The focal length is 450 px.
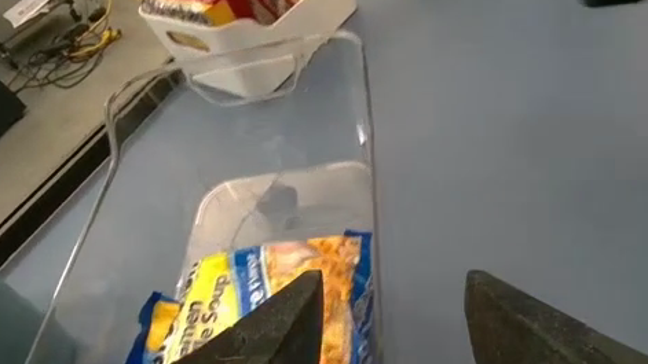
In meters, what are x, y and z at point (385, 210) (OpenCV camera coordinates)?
(0.044, 0.021, 0.314)

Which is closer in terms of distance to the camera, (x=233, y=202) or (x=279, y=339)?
(x=279, y=339)

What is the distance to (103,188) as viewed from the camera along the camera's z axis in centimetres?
41.5

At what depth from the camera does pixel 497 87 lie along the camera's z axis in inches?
14.43

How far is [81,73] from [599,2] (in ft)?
8.87

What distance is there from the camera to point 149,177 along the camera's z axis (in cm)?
41.0

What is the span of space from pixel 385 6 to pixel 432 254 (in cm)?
32.2

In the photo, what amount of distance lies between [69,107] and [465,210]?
2.42 metres

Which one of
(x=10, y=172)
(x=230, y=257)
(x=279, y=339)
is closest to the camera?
(x=279, y=339)

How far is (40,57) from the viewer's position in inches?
107.70

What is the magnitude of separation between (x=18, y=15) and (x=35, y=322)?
3.25m

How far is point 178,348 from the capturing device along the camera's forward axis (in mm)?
212

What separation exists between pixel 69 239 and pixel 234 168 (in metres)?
0.15

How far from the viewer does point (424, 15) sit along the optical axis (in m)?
0.46

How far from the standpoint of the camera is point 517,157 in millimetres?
313

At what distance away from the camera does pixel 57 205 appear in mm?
416

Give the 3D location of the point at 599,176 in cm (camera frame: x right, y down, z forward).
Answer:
(18.3, -0.4, 28.4)

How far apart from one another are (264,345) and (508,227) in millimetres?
247

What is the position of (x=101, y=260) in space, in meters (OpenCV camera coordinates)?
(-0.174, 0.062, 0.358)

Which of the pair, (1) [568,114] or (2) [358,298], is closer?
(2) [358,298]

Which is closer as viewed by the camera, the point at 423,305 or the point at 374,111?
the point at 423,305

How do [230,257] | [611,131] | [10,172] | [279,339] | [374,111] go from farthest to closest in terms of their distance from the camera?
[10,172] > [374,111] > [611,131] > [230,257] > [279,339]

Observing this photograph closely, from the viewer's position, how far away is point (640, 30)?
1.193 ft
